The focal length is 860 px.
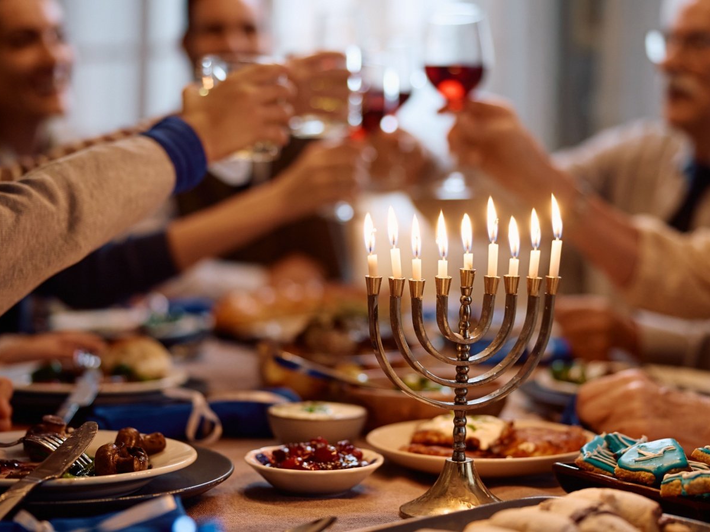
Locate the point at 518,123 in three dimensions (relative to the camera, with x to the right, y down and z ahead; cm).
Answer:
(39, -34, 206)

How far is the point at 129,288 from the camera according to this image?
2.44 metres

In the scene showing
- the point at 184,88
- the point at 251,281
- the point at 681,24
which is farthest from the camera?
the point at 251,281

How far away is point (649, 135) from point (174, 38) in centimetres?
367

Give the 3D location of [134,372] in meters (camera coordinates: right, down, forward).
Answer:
(-0.41, 0.20, 1.63)

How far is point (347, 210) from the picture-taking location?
7.42ft

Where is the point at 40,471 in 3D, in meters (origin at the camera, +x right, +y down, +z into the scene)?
(-0.31, 0.20, 0.87)

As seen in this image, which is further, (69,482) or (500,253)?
(500,253)

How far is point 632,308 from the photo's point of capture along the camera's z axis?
134 inches

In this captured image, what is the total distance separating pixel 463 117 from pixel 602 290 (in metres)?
2.15

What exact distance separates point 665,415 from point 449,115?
40.6 inches

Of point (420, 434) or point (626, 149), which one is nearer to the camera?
point (420, 434)

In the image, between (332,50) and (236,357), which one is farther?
(236,357)

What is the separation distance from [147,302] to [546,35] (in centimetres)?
267

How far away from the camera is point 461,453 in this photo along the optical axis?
968 millimetres

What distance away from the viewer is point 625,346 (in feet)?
7.62

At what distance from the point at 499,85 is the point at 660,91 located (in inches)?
33.4

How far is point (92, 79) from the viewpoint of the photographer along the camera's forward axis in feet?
20.0

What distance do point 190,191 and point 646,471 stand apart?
11.1ft

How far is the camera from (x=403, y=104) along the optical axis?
2.05 metres

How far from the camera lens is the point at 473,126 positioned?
203cm

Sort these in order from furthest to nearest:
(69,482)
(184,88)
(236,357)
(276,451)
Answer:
(236,357) > (184,88) > (276,451) > (69,482)

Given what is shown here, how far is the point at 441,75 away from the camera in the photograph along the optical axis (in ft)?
5.90
